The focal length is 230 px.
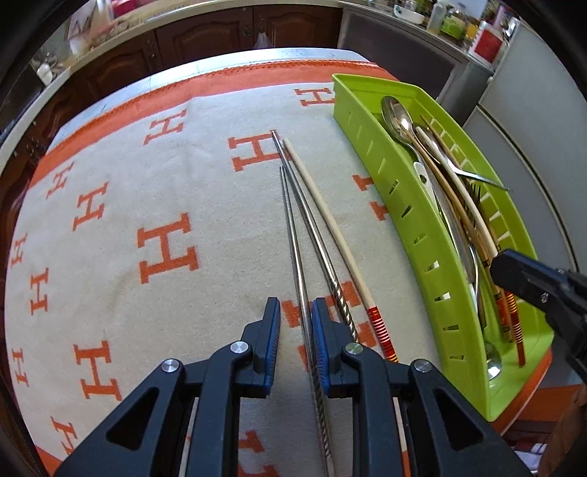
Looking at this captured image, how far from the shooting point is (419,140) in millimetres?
175

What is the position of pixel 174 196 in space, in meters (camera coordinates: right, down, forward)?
(-0.090, -0.040, 0.153)

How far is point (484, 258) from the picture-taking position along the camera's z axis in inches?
5.31

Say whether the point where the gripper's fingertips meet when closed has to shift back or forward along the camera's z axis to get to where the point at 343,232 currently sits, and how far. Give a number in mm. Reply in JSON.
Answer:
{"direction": "forward", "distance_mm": 19}

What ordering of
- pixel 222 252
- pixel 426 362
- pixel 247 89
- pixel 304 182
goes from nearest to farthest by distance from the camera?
pixel 426 362 → pixel 222 252 → pixel 304 182 → pixel 247 89

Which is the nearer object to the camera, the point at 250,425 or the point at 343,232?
the point at 250,425

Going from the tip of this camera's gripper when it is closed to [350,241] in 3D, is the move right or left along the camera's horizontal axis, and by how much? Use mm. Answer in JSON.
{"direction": "right", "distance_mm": 39}

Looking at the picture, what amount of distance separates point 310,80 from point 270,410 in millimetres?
341

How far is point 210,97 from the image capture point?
209 mm

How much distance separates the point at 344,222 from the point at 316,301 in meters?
0.063

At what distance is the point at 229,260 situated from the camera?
13.7cm

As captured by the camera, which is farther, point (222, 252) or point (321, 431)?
point (222, 252)

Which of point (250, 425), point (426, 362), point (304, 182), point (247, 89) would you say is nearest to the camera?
point (426, 362)

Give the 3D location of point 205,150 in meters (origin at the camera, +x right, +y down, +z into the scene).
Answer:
(-0.076, -0.086, 0.173)

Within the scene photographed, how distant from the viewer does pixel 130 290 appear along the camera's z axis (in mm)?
123

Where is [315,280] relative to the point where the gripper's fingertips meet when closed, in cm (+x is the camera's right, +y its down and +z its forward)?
(1.4, -1.6, 0.5)

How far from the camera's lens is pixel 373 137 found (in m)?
0.145

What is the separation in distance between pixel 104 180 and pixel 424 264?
0.284 m

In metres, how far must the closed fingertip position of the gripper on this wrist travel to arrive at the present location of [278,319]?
0.026

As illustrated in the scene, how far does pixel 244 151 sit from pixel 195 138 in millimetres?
55

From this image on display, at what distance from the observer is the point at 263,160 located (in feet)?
0.559

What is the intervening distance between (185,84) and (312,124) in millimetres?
203

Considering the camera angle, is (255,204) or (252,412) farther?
(255,204)

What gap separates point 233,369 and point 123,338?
10.3cm

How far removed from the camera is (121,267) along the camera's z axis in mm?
128

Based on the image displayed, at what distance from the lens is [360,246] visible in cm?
14.6

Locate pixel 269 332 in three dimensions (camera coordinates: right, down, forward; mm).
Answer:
(-10, 35, 90)
